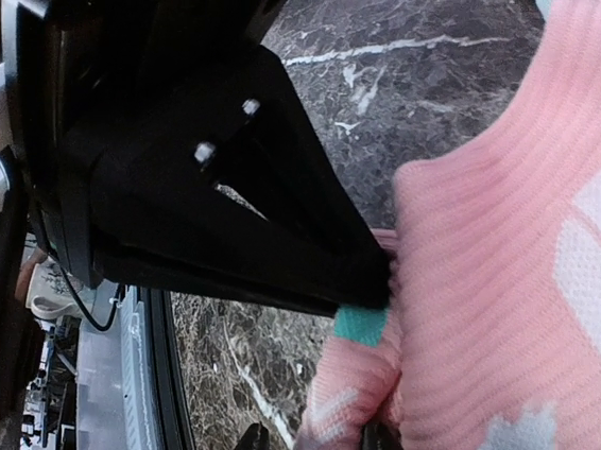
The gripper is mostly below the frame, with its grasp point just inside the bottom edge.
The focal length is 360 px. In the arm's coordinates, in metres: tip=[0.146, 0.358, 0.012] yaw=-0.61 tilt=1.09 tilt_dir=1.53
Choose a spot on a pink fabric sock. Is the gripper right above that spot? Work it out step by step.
Pink fabric sock: pixel (515, 366)
Going straight down, the gripper lands at: (317, 440)
Offset right in the picture ≈ 0.054 m
Offset up in the picture ≈ 0.016 m
Picture right, in the arm's axes = (cos(yaw), sin(yaw)) = (cos(-0.61), sin(-0.61)) = (0.820, -0.573)
Picture up, in the arm's axes = (-sin(yaw), cos(yaw)) = (0.573, 0.820)
Move = offset right × picture right + offset up × picture up = 0.054 × (0.820, -0.573) + 0.016 × (0.573, 0.820) = (0.053, -0.018) m
Target = tip + move = (0.146, 0.358) + (0.053, -0.018) = (0.199, 0.340) m
Length of the move = √(0.053² + (-0.018)²) = 0.056 m
Lined up (within 0.02 m)? 0.056 ≥ 0.02, so no
